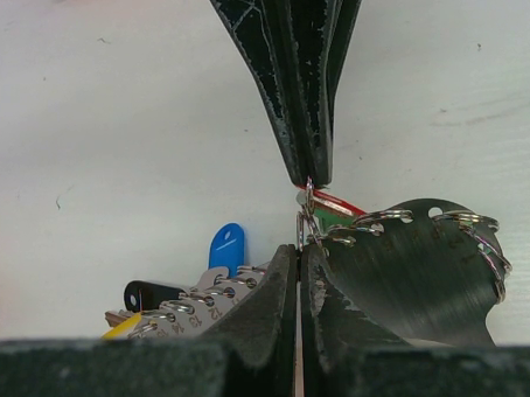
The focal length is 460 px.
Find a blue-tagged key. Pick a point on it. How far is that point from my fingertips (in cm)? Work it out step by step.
Where the fingertips would meet: pixel (299, 254), depth ≈ 14.9 cm
Blue-tagged key: pixel (228, 243), depth ≈ 22.2 cm
Forward = object depth - fingertip depth = 22.2 - 14.9 = 7.3 cm
Right of the fingertips ≈ -3.6 cm
Down from the fingertips ≈ 0.4 cm
Total distance = √(forward² + right² + down²) = √(7.3² + (-3.6)² + 0.4²) = 8.1 cm
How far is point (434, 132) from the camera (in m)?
0.21
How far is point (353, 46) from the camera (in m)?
0.25
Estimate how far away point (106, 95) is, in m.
0.32
